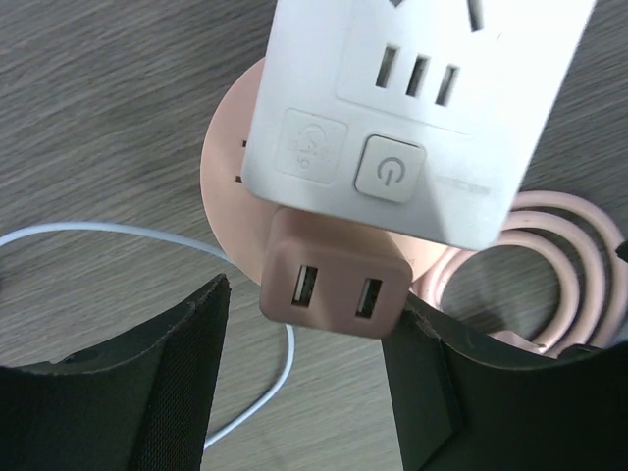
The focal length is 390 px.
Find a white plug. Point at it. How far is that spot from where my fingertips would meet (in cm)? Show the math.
Where the fingertips would meet: at (306, 284), depth ≈ 14.9 cm
White plug: at (402, 110), depth ≈ 7.8 cm
Forward = object depth - fingertip depth = 7.8 - 14.9 = -7.1 cm
Right of the fingertips ≈ 2.1 cm
Down from the fingertips ≈ -4.4 cm
Total distance = √(forward² + right² + down²) = √((-7.1)² + 2.1² + (-4.4)²) = 8.6 cm
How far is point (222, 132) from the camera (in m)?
0.136
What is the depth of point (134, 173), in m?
0.164
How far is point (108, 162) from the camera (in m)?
0.162
